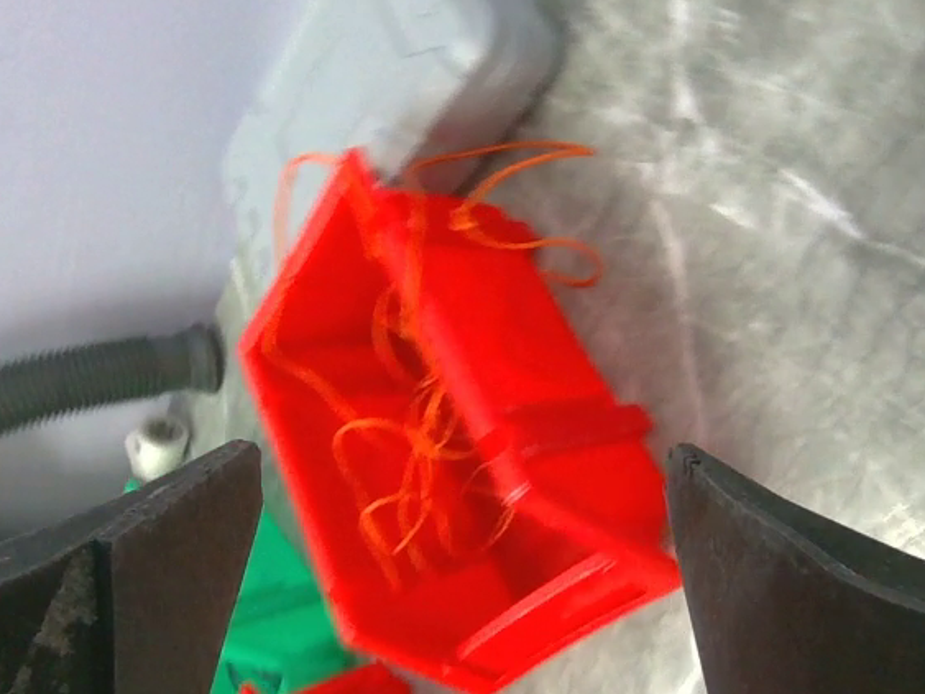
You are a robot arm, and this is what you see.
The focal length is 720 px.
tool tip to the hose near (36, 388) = 41.4 centimeters.
